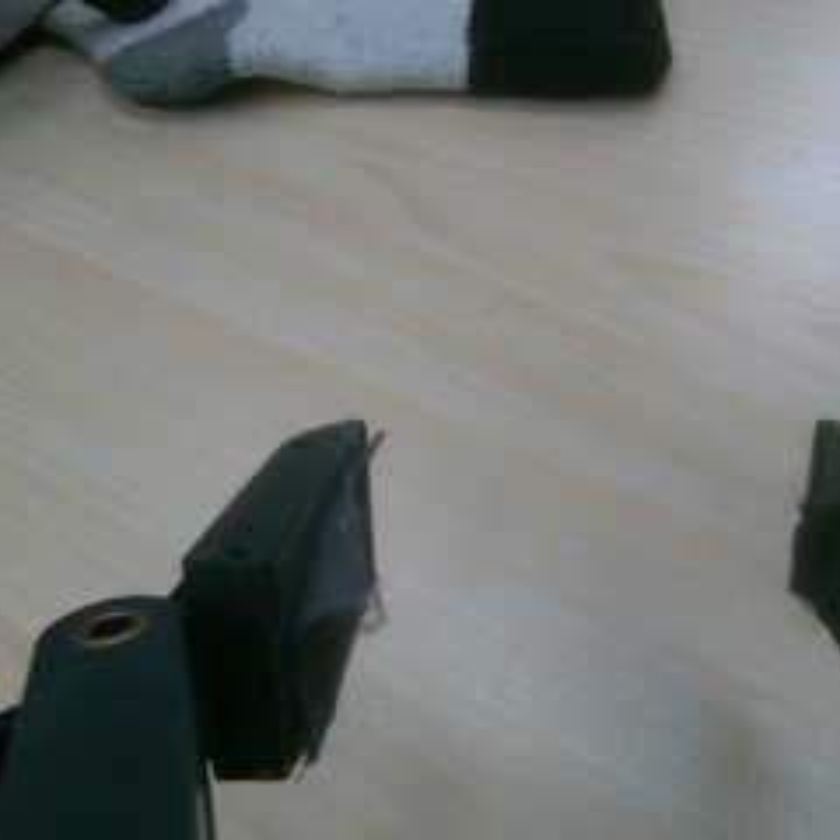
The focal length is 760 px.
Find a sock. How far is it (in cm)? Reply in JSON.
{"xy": [505, 47], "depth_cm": 24.2}
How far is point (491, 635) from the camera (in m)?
0.140
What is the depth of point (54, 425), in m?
0.175
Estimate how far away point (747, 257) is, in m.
0.197
